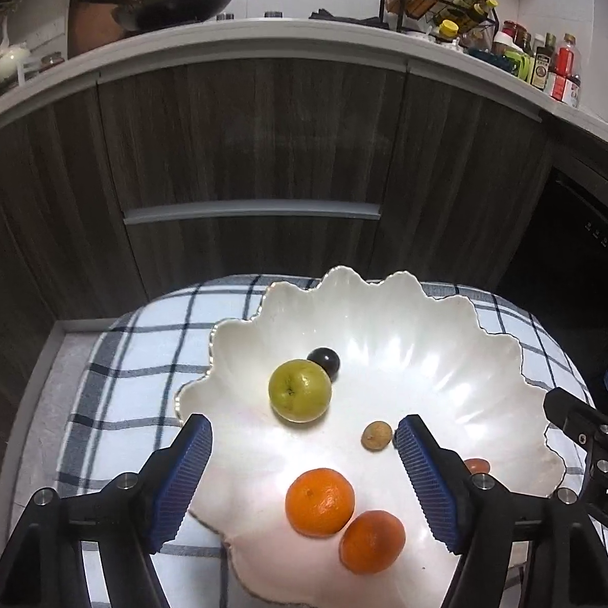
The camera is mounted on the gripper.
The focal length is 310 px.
### how wide the firm green apple is in inches?
1.8 inches

### what is distance of the firm green apple to the camera
(in inches)
8.6 inches

